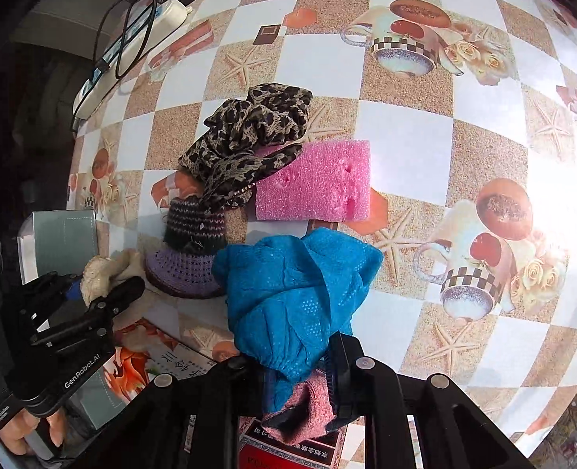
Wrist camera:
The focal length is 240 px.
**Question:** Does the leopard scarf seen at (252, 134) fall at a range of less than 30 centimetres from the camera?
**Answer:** yes

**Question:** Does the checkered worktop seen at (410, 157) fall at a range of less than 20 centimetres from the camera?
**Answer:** yes

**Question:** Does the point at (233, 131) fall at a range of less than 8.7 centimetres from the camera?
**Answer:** no

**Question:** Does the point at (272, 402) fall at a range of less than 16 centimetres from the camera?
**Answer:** yes

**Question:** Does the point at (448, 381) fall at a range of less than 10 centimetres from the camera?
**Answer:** yes

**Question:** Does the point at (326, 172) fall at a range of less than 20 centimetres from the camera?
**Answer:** yes

